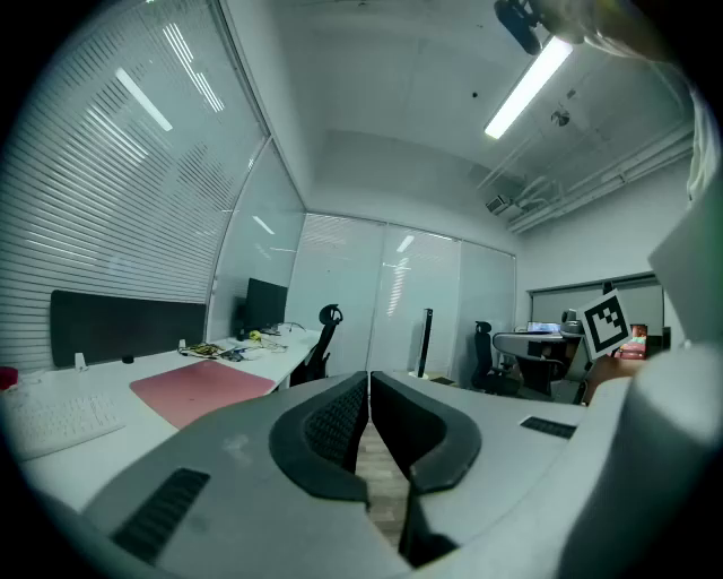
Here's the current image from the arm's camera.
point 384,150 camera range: 2.3 metres
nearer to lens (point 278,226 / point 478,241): Point 278,226
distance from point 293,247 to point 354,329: 1.3 metres
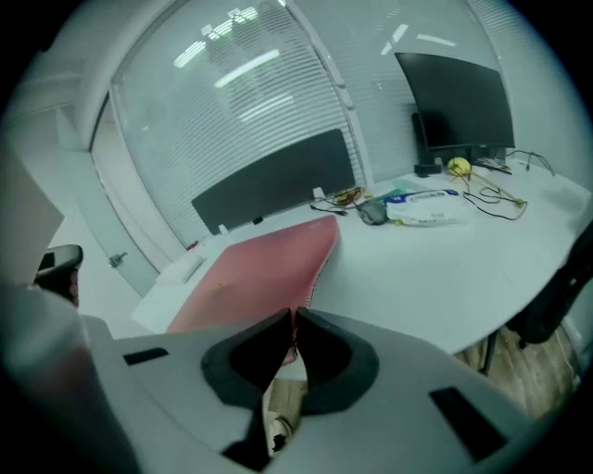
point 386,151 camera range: 0.5 metres
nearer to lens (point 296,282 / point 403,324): Point 403,324
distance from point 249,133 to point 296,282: 0.6 metres
